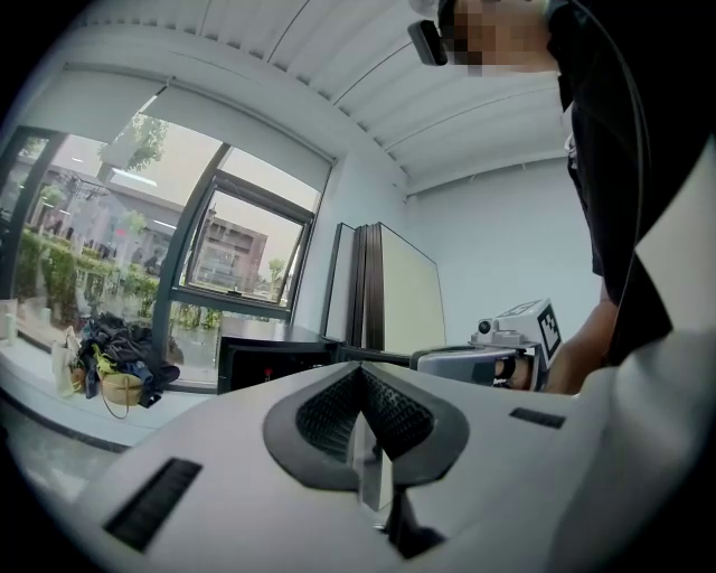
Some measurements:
What is the distance between the camera and point (446, 217)? Report lengths in m. Round it.
Answer: 1.6 metres
What is the distance between the camera and point (225, 388)? Report lengths in m. Round it.
Answer: 0.3 metres
What is the distance between the camera and point (474, 224)? Report lengths in m. Round it.
Answer: 1.4 metres
What is the distance between the camera and point (463, 196)? Report lengths in m. Round it.
Answer: 1.5 metres
What is the distance between the camera and point (365, 335)? Report lengths in m. Round it.
Answer: 0.9 metres
